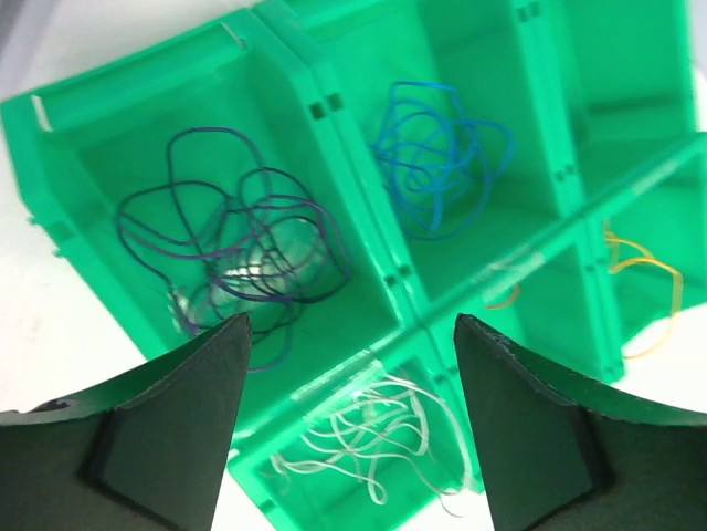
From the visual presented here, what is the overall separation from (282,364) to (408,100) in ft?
0.60

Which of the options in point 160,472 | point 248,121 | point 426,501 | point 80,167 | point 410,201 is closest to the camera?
point 160,472

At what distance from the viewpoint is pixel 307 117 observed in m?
0.19

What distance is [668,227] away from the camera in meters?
0.34

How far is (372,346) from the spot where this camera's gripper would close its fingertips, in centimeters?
8.1

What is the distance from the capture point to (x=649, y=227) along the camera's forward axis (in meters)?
0.35

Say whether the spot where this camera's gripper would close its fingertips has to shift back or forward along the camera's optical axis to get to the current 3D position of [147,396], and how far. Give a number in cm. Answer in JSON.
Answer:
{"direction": "back", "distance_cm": 6.9}

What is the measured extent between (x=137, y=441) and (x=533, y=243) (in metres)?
0.24

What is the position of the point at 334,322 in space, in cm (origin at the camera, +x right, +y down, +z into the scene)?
(-1.0, 2.6, 25.6)

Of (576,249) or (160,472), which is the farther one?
(576,249)

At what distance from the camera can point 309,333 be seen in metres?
0.26

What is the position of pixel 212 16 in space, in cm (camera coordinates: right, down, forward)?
(-7.3, -13.8, 22.8)

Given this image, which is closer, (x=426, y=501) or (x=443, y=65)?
(x=443, y=65)

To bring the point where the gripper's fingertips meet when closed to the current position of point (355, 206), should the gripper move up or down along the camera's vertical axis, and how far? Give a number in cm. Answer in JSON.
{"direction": "up", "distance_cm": 5.1}

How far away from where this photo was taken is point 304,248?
27.8 centimetres

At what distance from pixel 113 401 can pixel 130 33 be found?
0.21 m

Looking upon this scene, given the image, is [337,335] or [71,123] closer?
[71,123]

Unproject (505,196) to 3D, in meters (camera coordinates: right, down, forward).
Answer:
(0.102, -0.054, 0.287)

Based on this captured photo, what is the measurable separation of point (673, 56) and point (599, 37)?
0.05 m

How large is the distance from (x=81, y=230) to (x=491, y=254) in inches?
8.14

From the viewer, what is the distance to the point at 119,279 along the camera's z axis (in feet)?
0.59

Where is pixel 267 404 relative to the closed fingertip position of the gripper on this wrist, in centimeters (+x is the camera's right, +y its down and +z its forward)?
(-4.0, 4.5, 6.6)

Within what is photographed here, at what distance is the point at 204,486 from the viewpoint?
4.12 inches

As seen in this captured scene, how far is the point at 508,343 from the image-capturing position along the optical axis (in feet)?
0.37

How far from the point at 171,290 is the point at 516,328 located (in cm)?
27.0

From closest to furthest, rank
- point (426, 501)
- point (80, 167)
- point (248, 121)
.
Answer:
point (80, 167) → point (248, 121) → point (426, 501)

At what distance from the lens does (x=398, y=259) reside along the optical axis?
222 mm
